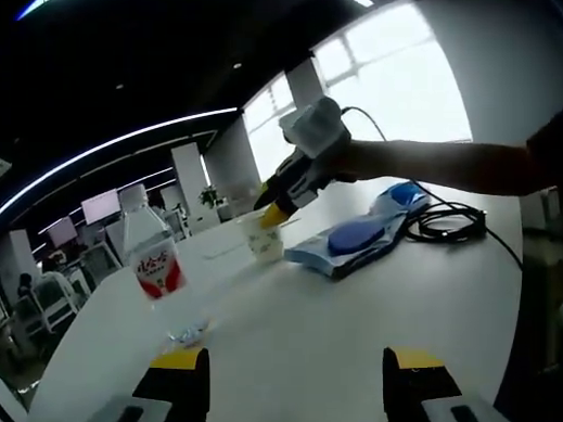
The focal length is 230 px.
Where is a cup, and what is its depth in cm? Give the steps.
Pixel: (266, 244)
Edge pixels: (252, 213), (275, 260)
Size in pixels = sqrt((275 - 252)**2 + (260 - 213)**2) = 52 px
Actual size ~ 8.6 cm
Depth = focal length * actual size / size in pixels = 230 * 8.6 / 52 = 38.0 cm
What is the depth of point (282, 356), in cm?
17.4
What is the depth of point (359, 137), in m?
2.702
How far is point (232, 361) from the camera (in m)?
0.179
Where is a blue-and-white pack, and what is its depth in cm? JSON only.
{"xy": [347, 245], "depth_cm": 32.5}
